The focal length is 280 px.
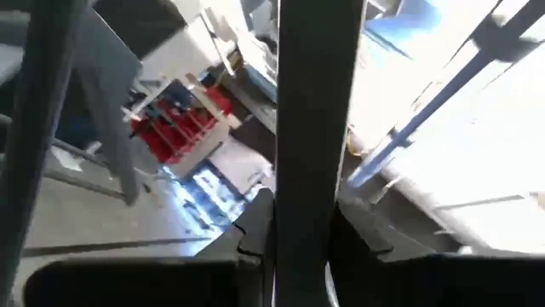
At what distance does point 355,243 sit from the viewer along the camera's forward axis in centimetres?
7.3

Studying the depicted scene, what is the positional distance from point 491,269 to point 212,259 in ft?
0.117

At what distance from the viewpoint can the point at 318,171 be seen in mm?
80

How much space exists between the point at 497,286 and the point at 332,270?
0.061 metres

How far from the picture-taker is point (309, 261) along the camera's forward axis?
0.294ft

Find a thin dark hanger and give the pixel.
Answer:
[311,128]

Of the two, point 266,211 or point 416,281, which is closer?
point 416,281

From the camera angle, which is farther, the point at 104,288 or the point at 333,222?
the point at 333,222

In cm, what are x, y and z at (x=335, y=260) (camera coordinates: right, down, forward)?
(2.0, 3.4, 8.9)

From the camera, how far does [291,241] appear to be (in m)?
0.087

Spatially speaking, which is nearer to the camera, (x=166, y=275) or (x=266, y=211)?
(x=166, y=275)

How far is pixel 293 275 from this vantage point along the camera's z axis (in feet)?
0.305

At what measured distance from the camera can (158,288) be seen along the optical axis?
35mm

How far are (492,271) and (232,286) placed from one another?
0.110 ft

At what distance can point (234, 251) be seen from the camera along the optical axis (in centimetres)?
6.0

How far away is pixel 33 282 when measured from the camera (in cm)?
3.5

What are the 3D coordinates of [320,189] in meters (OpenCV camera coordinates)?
(0.014, 0.010, 0.082)

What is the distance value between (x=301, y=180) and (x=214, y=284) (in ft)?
0.161
